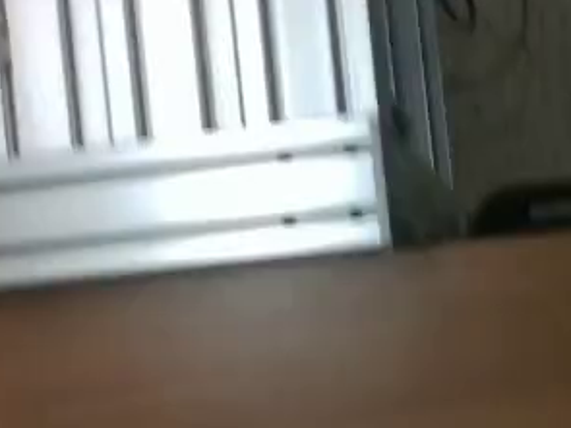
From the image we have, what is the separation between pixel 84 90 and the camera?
0.530m

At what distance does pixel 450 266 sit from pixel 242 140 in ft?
0.401

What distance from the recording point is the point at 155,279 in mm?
583

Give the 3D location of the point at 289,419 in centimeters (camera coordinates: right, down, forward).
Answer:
(0.2, 9.9, 57.0)

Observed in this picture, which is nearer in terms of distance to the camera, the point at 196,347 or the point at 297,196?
the point at 297,196

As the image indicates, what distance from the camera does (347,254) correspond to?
22.26 inches

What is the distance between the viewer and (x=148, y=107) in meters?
0.524

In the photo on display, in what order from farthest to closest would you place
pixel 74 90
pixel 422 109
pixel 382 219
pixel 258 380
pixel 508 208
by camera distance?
pixel 422 109 > pixel 508 208 > pixel 258 380 > pixel 74 90 > pixel 382 219

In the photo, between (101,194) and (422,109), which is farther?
(422,109)

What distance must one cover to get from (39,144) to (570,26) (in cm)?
82.8

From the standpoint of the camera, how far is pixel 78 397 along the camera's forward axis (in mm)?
591

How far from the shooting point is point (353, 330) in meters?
0.565

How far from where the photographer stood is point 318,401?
56.8 cm

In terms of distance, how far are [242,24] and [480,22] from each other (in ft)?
2.554

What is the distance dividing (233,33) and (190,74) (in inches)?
1.01

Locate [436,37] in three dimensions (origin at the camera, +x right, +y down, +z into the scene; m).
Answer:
(0.145, -0.170, 1.134)

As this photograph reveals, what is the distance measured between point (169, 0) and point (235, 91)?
49 mm

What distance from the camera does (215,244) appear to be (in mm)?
510

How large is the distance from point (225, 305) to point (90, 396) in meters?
0.082

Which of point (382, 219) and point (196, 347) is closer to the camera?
point (382, 219)

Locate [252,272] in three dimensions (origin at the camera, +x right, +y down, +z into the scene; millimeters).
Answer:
(-16, 28, 574)

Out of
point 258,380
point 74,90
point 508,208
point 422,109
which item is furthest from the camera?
point 422,109

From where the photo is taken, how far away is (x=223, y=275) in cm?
57.7
